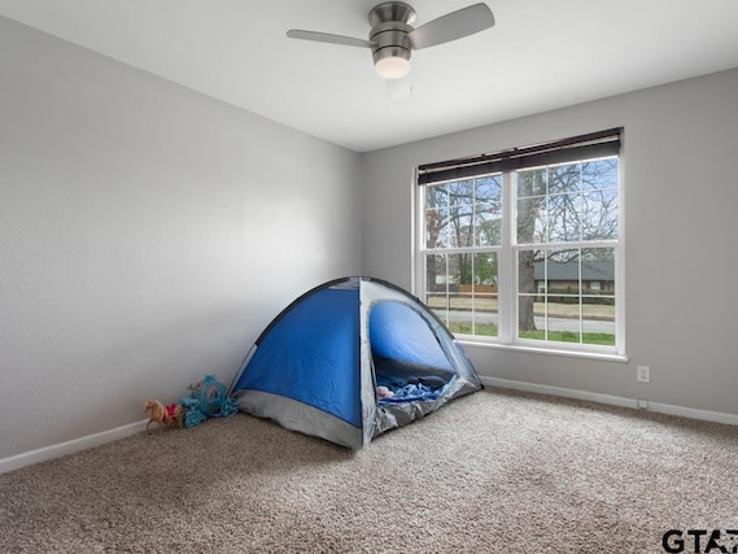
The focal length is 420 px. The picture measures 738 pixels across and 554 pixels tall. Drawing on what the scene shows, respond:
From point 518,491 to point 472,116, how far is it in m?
2.58

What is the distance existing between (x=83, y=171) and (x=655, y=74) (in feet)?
11.0

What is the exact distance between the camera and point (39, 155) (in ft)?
6.93

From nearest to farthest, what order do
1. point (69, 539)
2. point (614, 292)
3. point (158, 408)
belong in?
point (69, 539)
point (158, 408)
point (614, 292)

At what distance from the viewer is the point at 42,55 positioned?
6.95 ft

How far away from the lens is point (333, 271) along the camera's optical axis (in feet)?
12.7

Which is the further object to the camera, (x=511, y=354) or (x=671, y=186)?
(x=511, y=354)

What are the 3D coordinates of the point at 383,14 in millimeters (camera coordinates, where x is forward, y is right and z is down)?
(1891, 66, -1189)

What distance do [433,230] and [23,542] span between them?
326cm

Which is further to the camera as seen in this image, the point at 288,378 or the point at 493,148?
the point at 493,148

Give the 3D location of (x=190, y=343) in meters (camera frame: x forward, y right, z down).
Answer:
(2.75, -1.17, 0.43)

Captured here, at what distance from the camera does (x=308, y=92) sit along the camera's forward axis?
2.78 meters

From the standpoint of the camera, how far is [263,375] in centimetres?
280

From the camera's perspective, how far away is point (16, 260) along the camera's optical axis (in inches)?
80.0

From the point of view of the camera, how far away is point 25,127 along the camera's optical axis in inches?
81.4

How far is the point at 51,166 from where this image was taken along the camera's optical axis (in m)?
2.15

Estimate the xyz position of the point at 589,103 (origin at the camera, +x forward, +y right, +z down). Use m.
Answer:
(2.92, 1.56, -1.23)

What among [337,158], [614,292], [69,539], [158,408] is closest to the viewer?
[69,539]

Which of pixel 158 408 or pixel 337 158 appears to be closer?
pixel 158 408

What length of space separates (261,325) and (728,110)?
3361 mm

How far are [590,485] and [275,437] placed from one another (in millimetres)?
1604

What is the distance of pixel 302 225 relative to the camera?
3.55 m

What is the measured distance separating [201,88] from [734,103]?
3282mm
